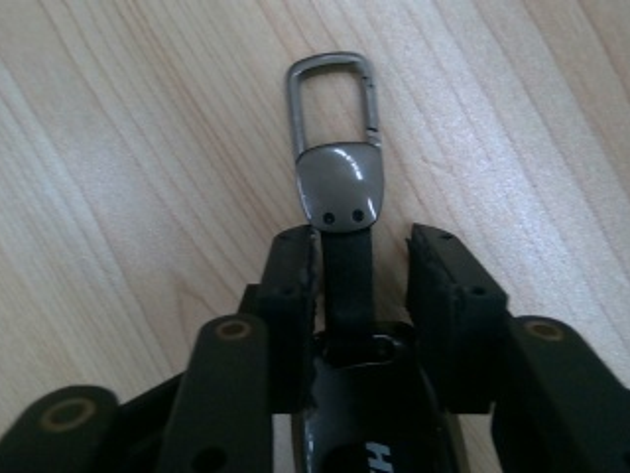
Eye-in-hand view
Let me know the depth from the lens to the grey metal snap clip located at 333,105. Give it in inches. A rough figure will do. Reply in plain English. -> The camera sees the grey metal snap clip located at 333,105 at a depth of 4 in.
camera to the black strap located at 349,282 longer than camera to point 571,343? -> yes
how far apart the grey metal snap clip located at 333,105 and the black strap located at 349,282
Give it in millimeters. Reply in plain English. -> The segment joining the grey metal snap clip located at 333,105 and the black strap located at 349,282 has a length of 47 mm.
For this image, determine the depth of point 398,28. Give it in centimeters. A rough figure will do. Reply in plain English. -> From where the picture was taken, point 398,28 is about 10 cm away.
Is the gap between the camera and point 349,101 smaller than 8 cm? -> no
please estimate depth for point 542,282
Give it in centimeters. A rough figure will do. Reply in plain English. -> The range from the camera to point 542,282 is 11 cm.
